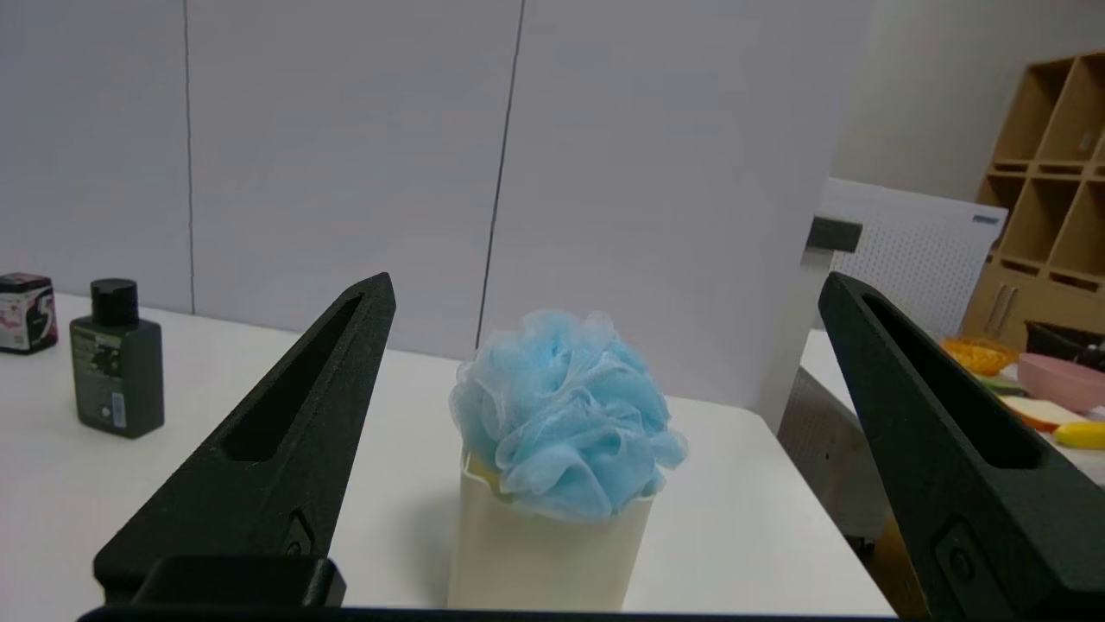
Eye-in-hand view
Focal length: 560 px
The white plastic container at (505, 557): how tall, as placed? 0.113 m
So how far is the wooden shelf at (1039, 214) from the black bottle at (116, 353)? 3.292 m
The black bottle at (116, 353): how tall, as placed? 0.132 m
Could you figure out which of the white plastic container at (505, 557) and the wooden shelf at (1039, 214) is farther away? the wooden shelf
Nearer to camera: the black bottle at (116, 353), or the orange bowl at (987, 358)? the black bottle
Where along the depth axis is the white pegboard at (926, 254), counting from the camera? 1.434 m
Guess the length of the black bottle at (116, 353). 0.138 m
